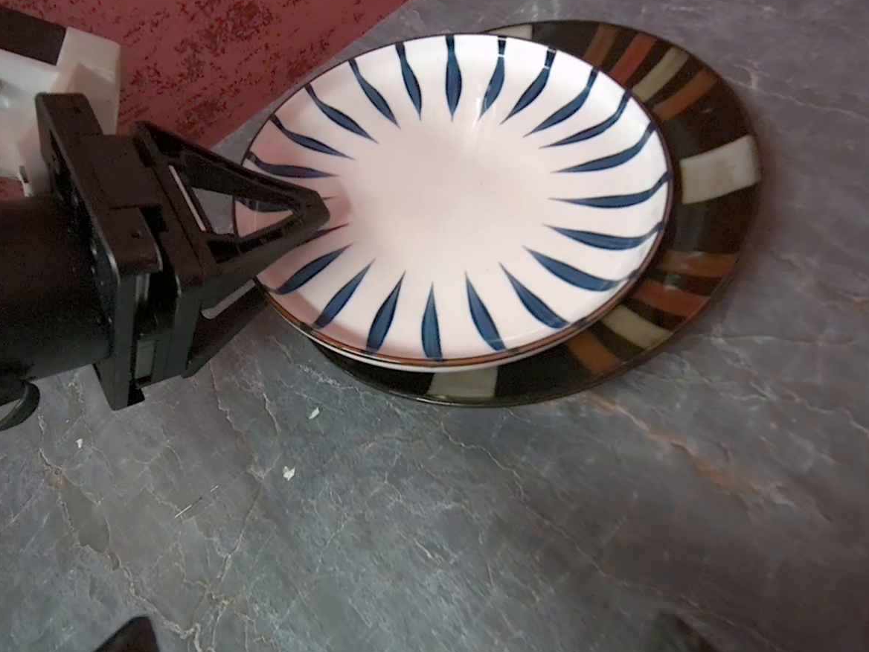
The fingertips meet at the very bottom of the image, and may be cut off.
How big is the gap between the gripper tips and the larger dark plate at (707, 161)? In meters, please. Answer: 0.230
